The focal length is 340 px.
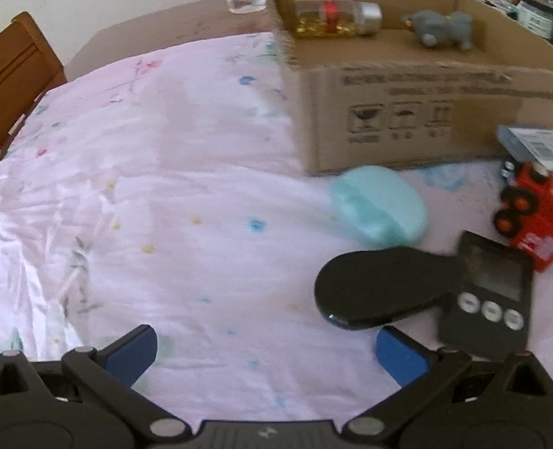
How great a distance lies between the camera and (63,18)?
37.82 inches

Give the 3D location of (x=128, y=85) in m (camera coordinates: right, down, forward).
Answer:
(-0.163, -0.158, 0.330)

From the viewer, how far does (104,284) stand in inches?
6.89

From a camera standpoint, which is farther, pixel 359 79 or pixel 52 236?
pixel 52 236

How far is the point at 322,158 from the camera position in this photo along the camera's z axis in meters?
0.200

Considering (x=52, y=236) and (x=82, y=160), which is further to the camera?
(x=82, y=160)

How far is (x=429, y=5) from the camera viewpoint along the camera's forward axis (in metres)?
0.321

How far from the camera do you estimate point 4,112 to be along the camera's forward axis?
14.76 inches

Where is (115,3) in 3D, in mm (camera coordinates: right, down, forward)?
(-605, -864, 983)

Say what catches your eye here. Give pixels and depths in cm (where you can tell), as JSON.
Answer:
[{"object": "red toy truck", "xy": [538, 218], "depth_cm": 13.9}, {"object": "white packet", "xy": [551, 150]}, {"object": "cardboard box", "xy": [443, 121], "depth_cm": 18.2}, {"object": "gold-filled jar", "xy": [337, 19], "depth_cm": 30.1}, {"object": "black oval case", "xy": [384, 285], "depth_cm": 14.5}, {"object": "teal case", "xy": [379, 207], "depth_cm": 16.9}]

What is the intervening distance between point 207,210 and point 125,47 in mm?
410

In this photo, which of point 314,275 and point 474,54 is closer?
point 314,275

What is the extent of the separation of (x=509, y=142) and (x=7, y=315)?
34.9cm

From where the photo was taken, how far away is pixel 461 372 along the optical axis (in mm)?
76

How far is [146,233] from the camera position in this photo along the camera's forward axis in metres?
0.195

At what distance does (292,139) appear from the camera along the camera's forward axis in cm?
23.5

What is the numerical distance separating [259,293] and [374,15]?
0.309 metres

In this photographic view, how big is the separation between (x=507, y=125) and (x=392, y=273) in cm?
14.2
